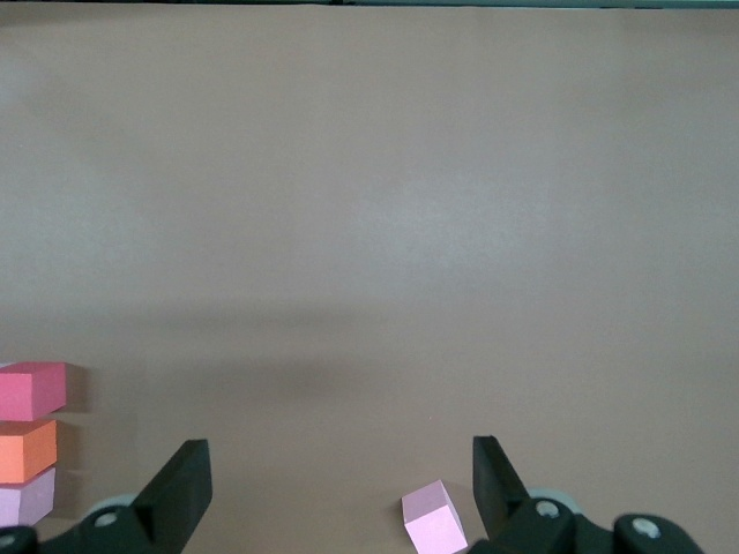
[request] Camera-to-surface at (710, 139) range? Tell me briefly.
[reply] The surface at (710, 139) is at a depth of 0.588 meters.
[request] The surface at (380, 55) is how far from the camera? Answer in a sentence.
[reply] The camera is separated from the surface at (380, 55) by 0.586 meters.
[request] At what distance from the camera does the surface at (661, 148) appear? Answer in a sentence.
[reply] The surface at (661, 148) lies at roughly 0.589 meters from the camera.
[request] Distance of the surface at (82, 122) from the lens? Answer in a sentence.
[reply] The distance from the camera to the surface at (82, 122) is 0.590 meters.
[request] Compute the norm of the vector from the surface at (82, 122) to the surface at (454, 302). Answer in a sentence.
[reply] The surface at (82, 122) and the surface at (454, 302) sit about 0.551 meters from each other.
